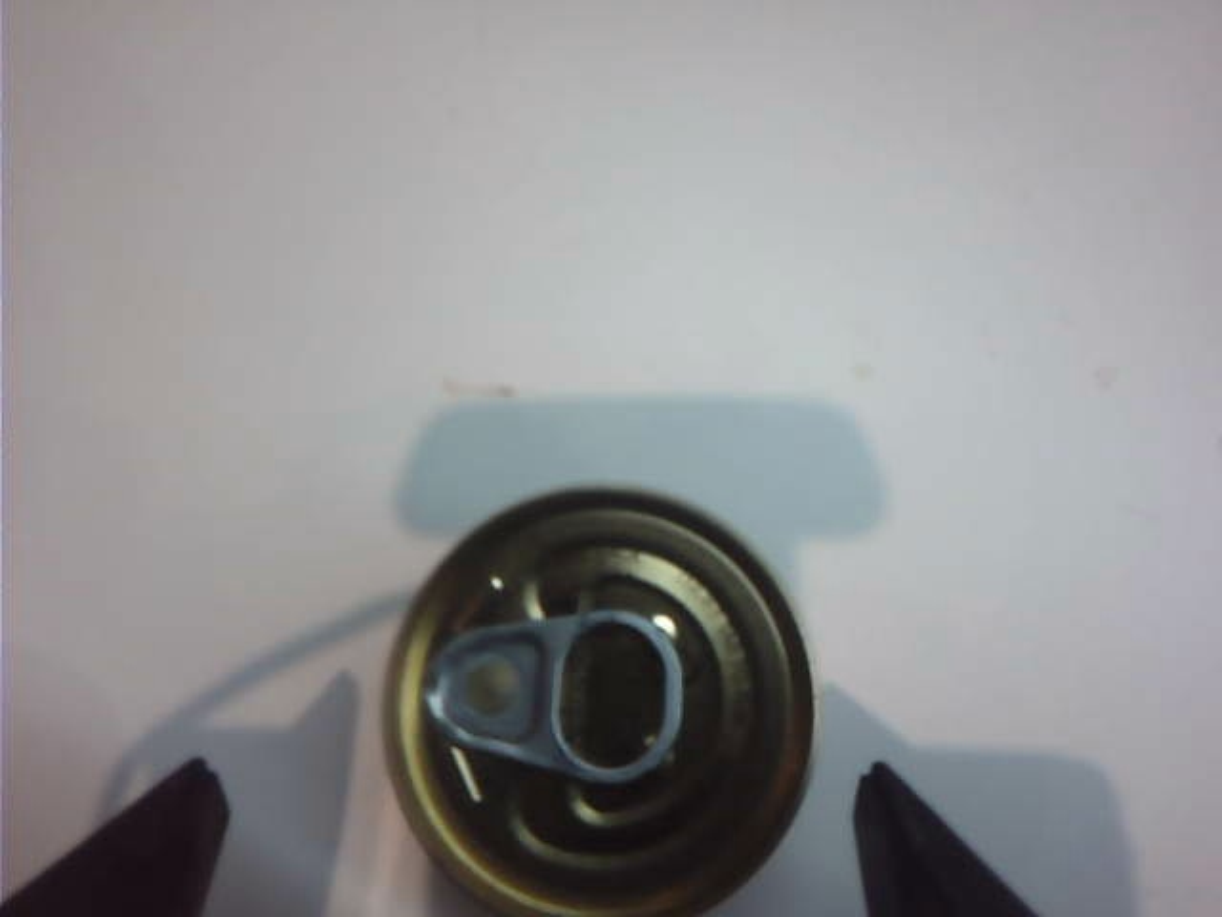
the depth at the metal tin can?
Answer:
10.9 centimeters
